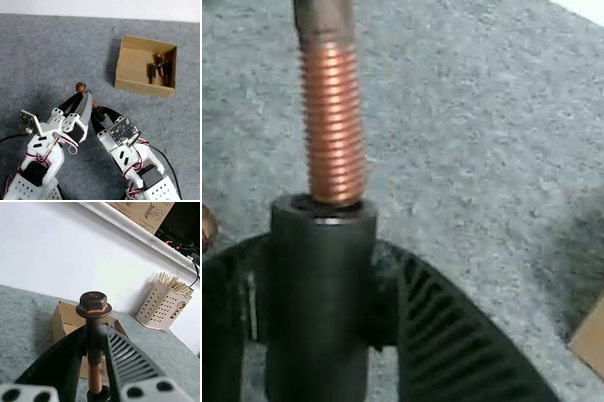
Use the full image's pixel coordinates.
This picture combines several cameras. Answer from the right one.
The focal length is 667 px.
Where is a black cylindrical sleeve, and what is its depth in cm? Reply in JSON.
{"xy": [315, 290], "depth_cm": 11.1}
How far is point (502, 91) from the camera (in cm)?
38.0
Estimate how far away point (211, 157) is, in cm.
29.0
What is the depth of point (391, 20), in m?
0.418
